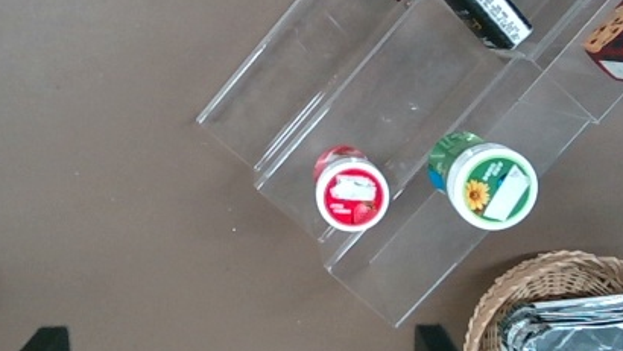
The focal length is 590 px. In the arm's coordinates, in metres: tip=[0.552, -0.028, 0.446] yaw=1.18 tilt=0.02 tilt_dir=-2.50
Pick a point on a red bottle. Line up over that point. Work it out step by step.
Red bottle: at (350, 190)
Spot straight below the gripper: (281, 127)
Gap right in the image ≈ 0.055 m
Gap up in the image ≈ -0.029 m
Image right, in the arm's axes = (cos(yaw), sin(yaw)) = (cos(1.18), sin(1.18)) = (0.381, 0.925)
Image up, in the arm's axes = (-sin(yaw), cos(yaw)) = (-0.925, 0.381)
Move = gap right × image right + gap up × image up = 0.055 × (0.381, 0.925) + (-0.029) × (-0.925, 0.381) = (0.048, 0.040) m
New position = tip + move = (0.552, -0.028) + (0.048, 0.040) = (0.600, 0.012) m
Distance to move = √(0.048² + 0.040²) = 0.062 m
Already lined up (within 0.02 m)? 0.062 ≥ 0.02, so no
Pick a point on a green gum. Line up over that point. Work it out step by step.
Green gum: at (485, 175)
Spot straight below the gripper: (281, 127)
Gap right in the image ≈ 0.135 m
Gap up in the image ≈ -0.006 m
Image right, in the arm's axes = (cos(yaw), sin(yaw)) = (cos(1.18), sin(1.18)) = (0.381, 0.925)
Image up, in the arm's axes = (-sin(yaw), cos(yaw)) = (-0.925, 0.381)
Move = gap right × image right + gap up × image up = 0.135 × (0.381, 0.925) + (-0.006) × (-0.925, 0.381) = (0.057, 0.123) m
New position = tip + move = (0.552, -0.028) + (0.057, 0.123) = (0.609, 0.095) m
Distance to move = √(0.057² + 0.123²) = 0.136 m
Already lined up (within 0.02 m)? 0.136 ≥ 0.02, so no
